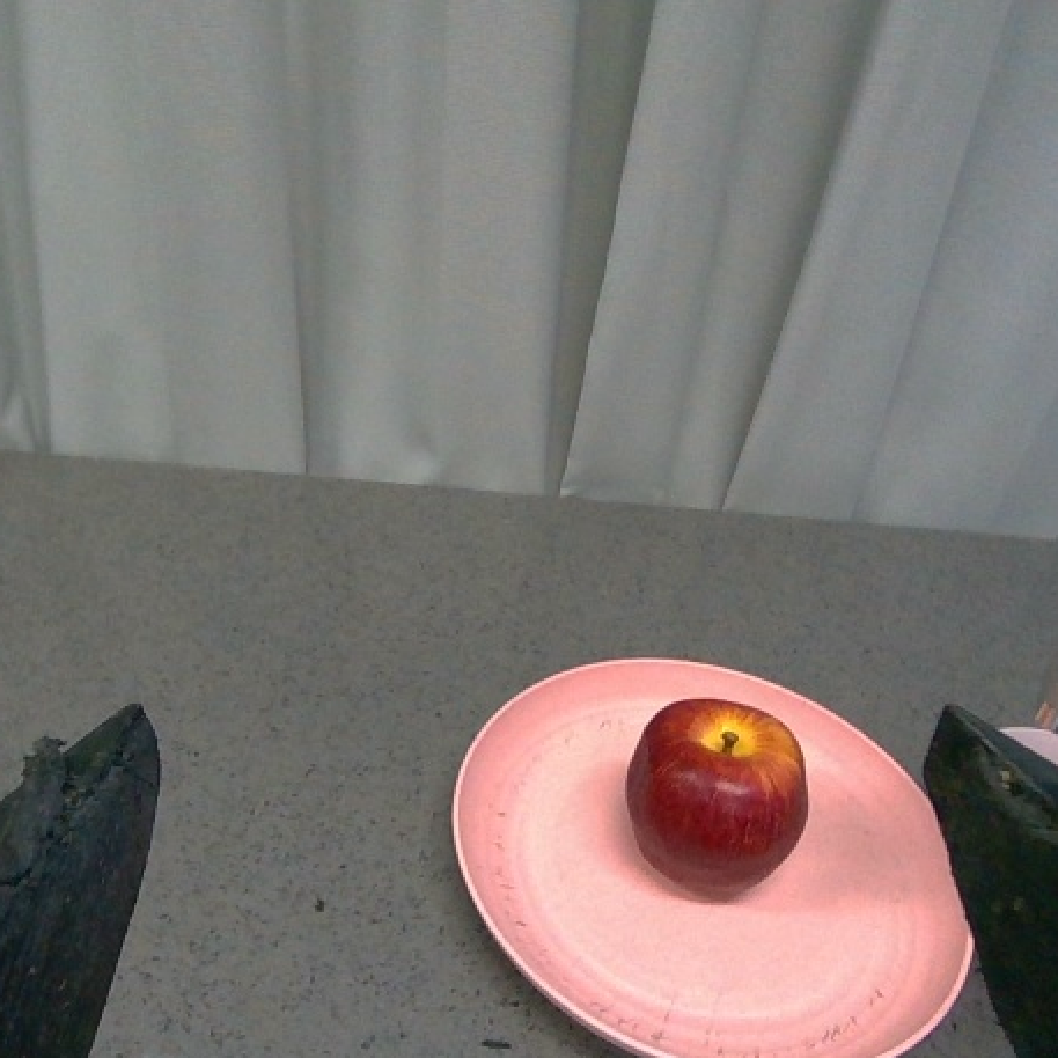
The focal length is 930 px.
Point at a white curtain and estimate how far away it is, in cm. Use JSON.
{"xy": [403, 228], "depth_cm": 62.5}
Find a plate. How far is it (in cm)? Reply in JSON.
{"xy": [566, 927], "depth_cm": 39.4}
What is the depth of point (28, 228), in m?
0.65
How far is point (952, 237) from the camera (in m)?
0.60
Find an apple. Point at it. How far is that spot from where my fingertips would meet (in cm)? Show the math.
Where the fingertips would meet: pixel (541, 735), depth ≈ 10.2 cm
Apple: pixel (716, 792), depth ≈ 37.4 cm
Ahead = object depth − fingertip depth = 37.4 − 10.2 = 27.2 cm
Right of the fingertips ≈ 9.9 cm
Down from the fingertips ≈ 7.3 cm
Straight-line distance = √(ahead² + right² + down²) = √(27.2² + 9.9² + 7.3²) = 29.9 cm
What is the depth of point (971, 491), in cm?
69.8
